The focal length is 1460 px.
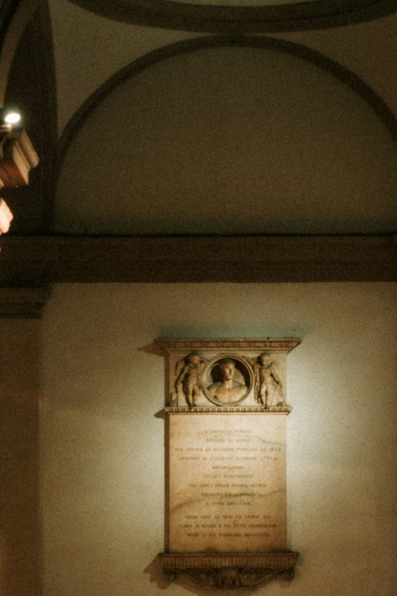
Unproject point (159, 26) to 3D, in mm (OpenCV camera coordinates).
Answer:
(-385, -2697, 14790)

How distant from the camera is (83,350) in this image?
14917mm

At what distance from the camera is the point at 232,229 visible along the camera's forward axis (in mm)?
15262

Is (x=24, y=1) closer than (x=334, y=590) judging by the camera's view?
Yes

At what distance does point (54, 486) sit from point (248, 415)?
6.84ft

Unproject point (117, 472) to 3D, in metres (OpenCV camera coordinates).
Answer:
(-0.82, 1.75, 14.71)

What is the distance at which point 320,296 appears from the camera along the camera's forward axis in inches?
591

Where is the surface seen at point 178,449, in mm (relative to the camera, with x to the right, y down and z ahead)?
(-206, 1523, 14685)

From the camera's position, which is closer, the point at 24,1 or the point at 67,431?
the point at 24,1

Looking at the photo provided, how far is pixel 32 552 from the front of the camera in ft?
47.2

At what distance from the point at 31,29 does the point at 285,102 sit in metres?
2.88

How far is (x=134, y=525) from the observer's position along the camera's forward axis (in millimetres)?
14602

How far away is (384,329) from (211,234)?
202 cm

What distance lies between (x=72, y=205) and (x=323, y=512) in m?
4.06

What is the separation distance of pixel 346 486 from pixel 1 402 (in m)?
3.57

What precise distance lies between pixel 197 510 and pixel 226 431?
2.76 ft

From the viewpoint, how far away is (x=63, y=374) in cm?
1486

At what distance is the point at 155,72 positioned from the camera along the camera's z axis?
15441mm

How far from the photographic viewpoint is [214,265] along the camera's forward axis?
49.2 ft

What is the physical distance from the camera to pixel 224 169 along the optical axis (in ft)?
50.5

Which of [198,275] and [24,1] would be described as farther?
[198,275]
